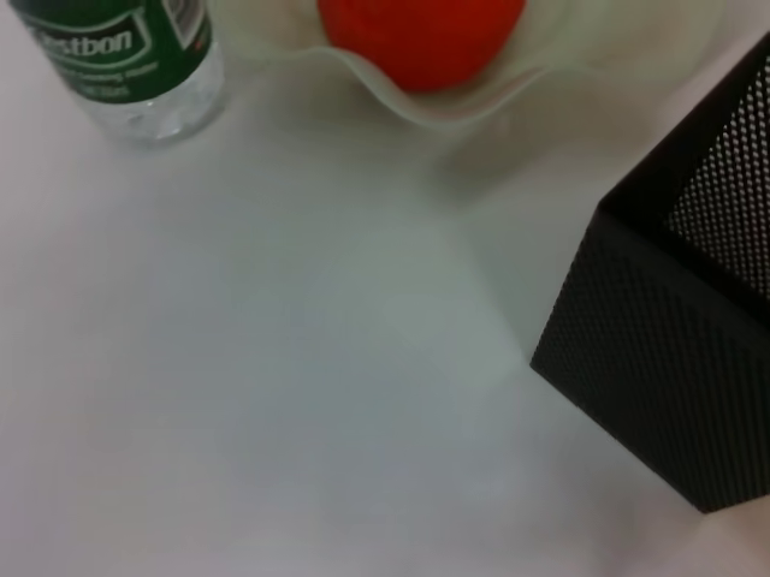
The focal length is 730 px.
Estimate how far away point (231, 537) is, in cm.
23.4
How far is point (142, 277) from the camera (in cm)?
27.1
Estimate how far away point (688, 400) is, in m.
0.187
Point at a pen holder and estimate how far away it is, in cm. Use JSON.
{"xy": [675, 348], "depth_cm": 17.1}
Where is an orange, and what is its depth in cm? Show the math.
Position in the image: (421, 36)
Opposite edges: (335, 46), (502, 46)
Span in pixels = 502 − 335 = 167 px
Actual span ≈ 6.4 cm
Depth = focal length × actual span / span in pixels = 730 × 6.4 / 167 = 28.0 cm
